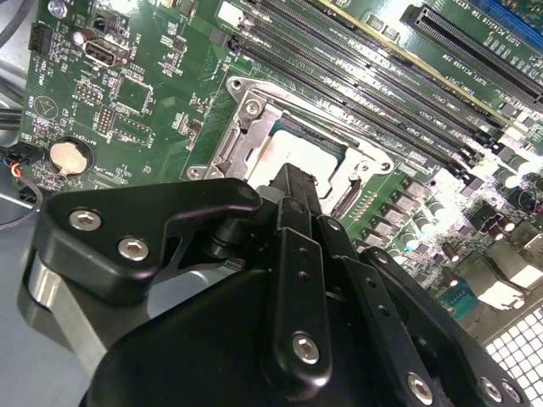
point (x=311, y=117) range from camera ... 178 mm.
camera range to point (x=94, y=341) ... 62 mm.
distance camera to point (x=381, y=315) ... 81 mm.
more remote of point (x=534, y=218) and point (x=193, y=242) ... Point (x=534, y=218).
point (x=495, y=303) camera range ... 208 mm.
